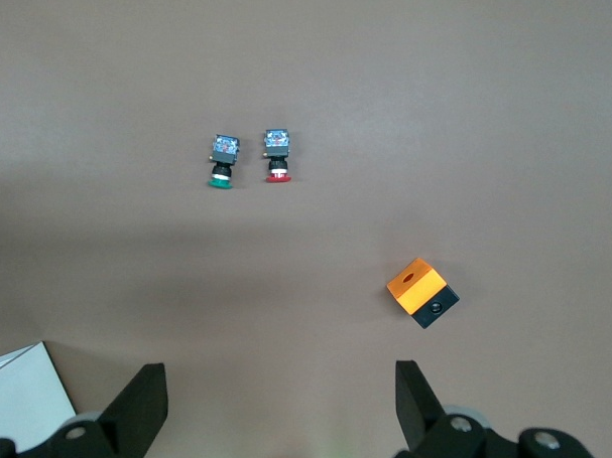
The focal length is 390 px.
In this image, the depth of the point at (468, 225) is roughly 63.7 cm.
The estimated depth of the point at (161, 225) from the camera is 63.2 cm.
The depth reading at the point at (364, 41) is 58.9 cm.
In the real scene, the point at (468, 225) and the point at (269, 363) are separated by 40.7 cm, point to point.
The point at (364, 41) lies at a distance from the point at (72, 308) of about 64.2 cm.
